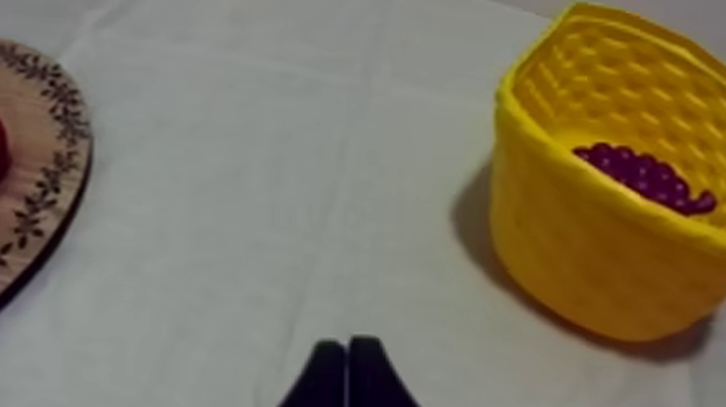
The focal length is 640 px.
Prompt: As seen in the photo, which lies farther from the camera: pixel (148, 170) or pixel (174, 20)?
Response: pixel (174, 20)

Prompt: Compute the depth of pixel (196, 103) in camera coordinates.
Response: 0.421 metres

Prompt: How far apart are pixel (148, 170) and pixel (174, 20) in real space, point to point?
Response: 0.183 metres

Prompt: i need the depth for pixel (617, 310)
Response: 0.315 metres

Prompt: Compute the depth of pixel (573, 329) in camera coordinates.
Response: 0.342 metres

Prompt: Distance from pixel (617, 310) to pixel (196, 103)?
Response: 0.299 metres

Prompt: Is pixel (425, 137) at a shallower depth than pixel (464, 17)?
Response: yes

